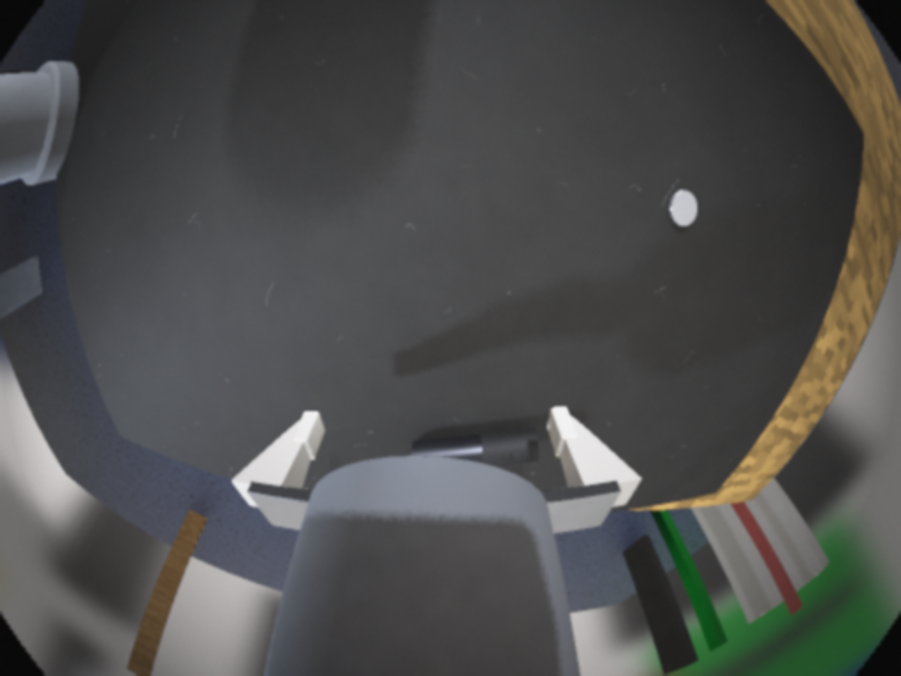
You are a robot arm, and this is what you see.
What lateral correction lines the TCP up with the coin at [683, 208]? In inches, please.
5 inches right
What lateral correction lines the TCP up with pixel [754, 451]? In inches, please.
14 inches right
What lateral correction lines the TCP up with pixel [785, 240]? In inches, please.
9 inches right
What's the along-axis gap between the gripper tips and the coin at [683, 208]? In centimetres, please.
3 centimetres
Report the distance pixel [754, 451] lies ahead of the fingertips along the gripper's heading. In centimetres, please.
4 centimetres
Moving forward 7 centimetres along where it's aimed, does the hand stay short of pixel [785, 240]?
no
